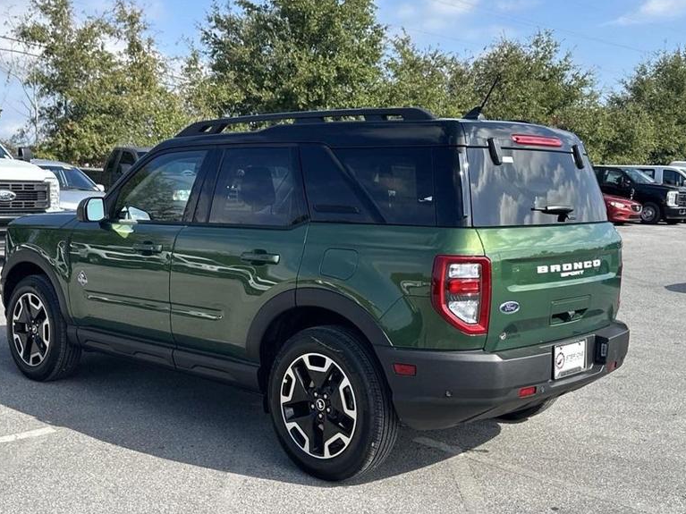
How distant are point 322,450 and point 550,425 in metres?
1.81

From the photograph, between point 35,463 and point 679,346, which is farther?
point 679,346

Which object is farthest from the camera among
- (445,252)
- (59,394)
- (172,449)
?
(59,394)

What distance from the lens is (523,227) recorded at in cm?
426

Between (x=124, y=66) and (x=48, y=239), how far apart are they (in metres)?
21.5

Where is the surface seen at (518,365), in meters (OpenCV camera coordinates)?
(0.84, 0.52, 4.08)

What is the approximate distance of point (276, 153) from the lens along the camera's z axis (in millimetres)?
4830

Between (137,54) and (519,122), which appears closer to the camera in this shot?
(519,122)

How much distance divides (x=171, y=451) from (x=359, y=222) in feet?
5.67

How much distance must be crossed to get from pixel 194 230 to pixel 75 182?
11.3 meters

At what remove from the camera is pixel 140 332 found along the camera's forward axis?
543 cm

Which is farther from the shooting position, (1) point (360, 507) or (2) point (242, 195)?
(2) point (242, 195)

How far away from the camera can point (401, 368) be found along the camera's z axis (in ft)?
13.3

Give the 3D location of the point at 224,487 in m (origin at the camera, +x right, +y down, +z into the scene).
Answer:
(-0.60, 1.17, 4.27)

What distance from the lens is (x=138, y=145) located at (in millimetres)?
25681

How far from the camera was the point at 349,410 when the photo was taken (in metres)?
4.28

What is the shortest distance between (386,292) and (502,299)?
21.4 inches

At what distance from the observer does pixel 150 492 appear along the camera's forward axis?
4176 mm

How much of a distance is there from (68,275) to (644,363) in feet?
15.8

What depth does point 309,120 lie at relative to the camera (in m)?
4.98

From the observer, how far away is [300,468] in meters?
4.52

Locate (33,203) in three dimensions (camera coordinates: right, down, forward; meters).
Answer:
(-4.58, -0.80, 12.43)

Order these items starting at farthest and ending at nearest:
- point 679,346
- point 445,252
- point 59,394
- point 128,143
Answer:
1. point 128,143
2. point 679,346
3. point 59,394
4. point 445,252
